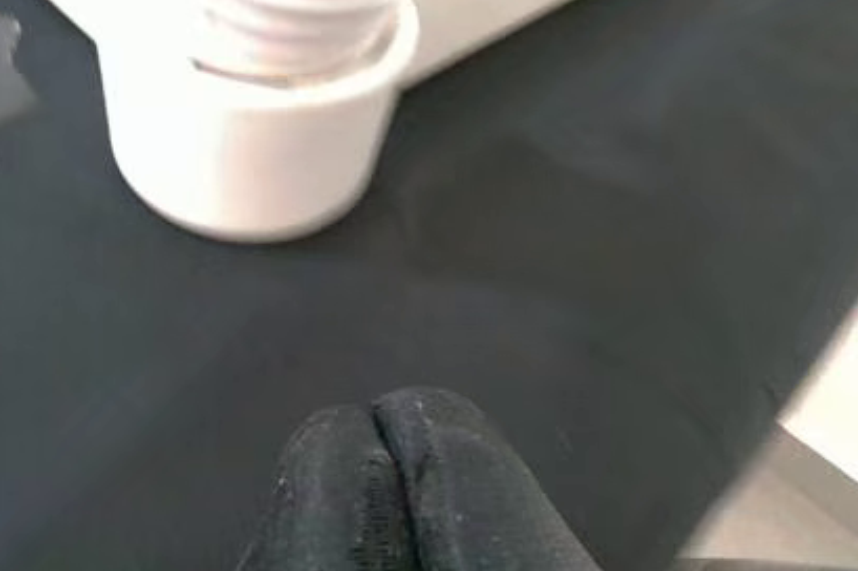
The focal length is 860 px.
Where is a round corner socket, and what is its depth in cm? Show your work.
Pixel: (248, 162)
Edges: (114, 152), (390, 112)
Apparent size = sqrt((390 - 114)^2 + (152 - 112)^2) = 279 px
Physical size ≈ 6.2 cm
Distance from the camera = focal length * physical size / apparent size = 860 * 6.2 / 279 = 19.1 cm
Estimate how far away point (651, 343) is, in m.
0.209
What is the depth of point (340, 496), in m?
0.074
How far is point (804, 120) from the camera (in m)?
0.267
